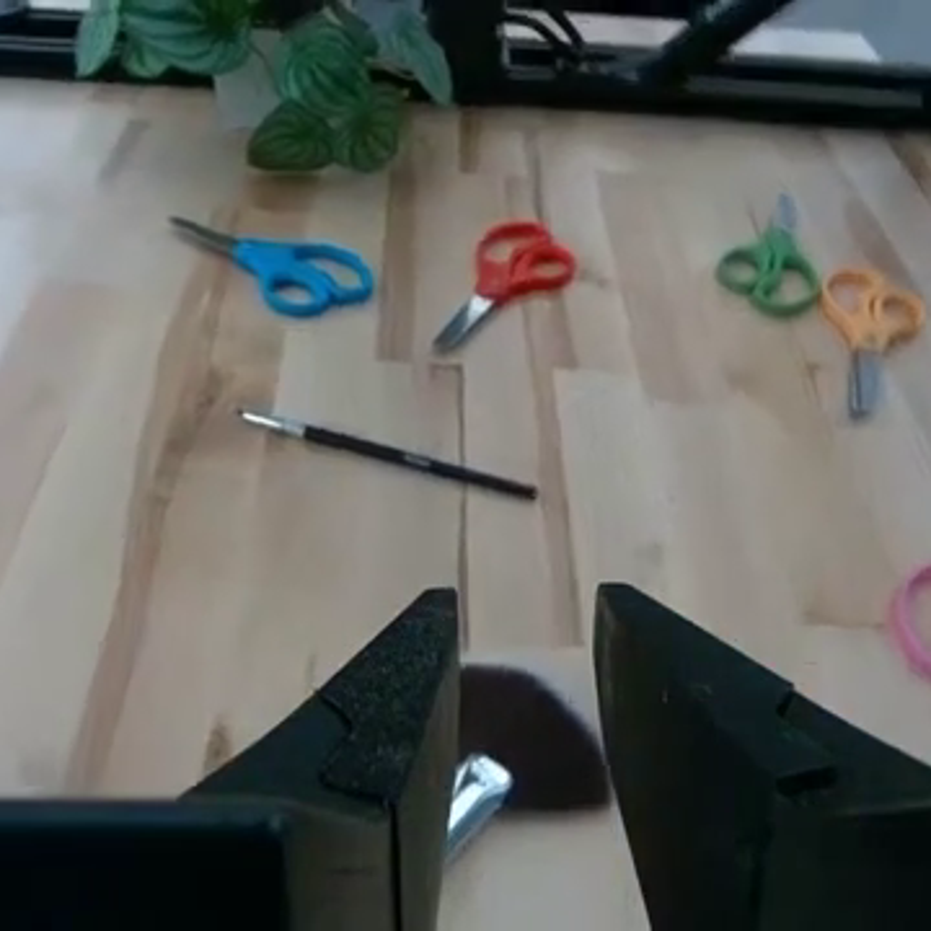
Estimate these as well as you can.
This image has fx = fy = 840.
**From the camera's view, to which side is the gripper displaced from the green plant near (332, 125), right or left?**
right

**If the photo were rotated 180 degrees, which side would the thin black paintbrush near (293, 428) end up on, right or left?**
right

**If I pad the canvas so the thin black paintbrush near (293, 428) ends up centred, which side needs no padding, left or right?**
right

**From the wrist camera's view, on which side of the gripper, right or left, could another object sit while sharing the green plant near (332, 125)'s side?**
left

